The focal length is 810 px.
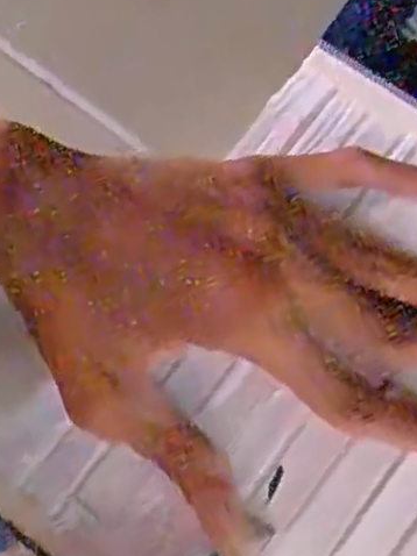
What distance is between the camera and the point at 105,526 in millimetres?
283

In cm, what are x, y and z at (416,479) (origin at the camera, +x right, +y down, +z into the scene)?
(6.8, 6.5, 27.2)

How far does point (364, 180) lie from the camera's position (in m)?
0.280

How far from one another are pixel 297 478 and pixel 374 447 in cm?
2.8

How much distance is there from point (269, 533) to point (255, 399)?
4.3cm

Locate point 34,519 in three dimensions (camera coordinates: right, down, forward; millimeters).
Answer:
(-59, 81, 284)

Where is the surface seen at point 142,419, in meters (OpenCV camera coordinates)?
(-0.022, 0.048, 0.282)

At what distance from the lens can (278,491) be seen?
279 mm

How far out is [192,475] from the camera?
11.11 inches

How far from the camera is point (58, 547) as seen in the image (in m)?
0.283

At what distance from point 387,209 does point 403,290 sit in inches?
1.11

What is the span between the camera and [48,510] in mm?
284

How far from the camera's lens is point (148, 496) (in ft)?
0.927

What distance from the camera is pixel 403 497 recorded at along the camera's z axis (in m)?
0.273

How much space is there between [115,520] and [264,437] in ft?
0.188

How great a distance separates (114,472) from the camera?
0.283 meters

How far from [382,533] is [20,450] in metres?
0.124

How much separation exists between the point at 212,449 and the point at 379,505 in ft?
0.188
